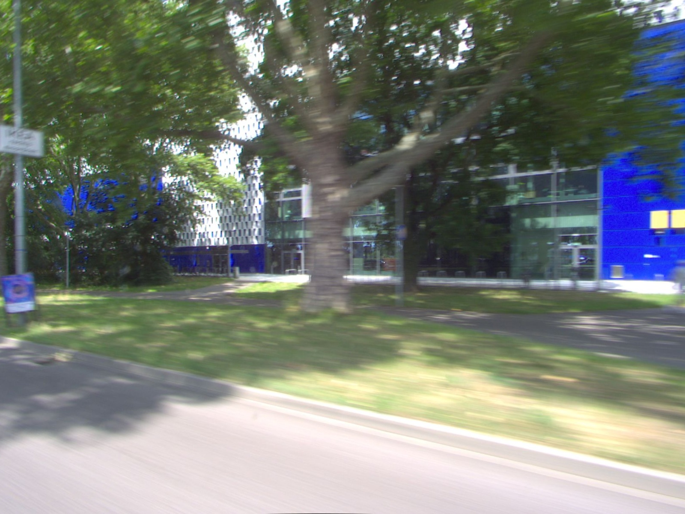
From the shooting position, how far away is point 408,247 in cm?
2352

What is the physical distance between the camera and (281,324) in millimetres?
9315

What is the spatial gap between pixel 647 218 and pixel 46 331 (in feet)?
104

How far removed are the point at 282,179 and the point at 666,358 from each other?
63.8ft

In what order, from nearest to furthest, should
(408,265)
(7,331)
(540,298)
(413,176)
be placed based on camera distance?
(7,331) < (540,298) < (408,265) < (413,176)

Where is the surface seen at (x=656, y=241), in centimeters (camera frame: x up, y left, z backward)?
(88, -1929, -2714)

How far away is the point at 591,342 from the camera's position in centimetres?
868

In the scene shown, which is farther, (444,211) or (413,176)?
(413,176)

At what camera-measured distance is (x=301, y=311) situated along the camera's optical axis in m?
10.0

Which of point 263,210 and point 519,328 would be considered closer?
point 519,328

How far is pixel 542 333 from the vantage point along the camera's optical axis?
997 cm

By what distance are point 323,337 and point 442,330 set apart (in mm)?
3146

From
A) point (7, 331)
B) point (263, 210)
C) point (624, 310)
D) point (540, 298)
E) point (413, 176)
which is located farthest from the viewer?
point (263, 210)

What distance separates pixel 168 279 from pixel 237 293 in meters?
16.1

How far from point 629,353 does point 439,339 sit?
3225mm

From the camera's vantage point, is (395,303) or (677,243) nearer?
(395,303)

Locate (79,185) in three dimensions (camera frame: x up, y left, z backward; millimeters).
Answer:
(6441, 24482, -37832)

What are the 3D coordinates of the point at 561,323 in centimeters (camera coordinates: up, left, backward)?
(-177, -608, -1205)

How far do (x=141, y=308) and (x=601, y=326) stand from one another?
1297 centimetres

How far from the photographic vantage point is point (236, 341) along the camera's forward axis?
7542mm

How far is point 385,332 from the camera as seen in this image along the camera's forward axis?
27.5ft

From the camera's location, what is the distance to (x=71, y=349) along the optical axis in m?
7.15

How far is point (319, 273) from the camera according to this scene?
33.6 ft
